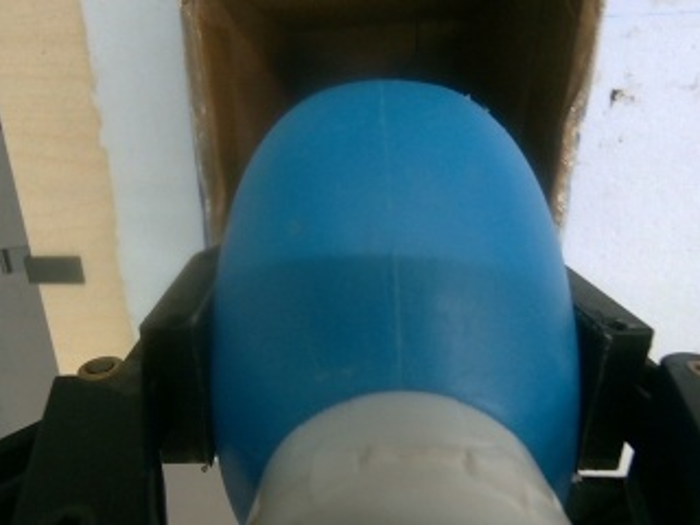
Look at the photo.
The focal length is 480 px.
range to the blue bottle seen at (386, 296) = 0.07 m
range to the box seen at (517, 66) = 0.17 m
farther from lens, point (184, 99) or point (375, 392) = Point (184, 99)
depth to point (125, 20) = 0.28 m
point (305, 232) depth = 0.07 m
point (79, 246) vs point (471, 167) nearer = Point (471, 167)
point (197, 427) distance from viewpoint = 0.07 m
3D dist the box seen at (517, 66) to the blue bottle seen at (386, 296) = 0.13 m
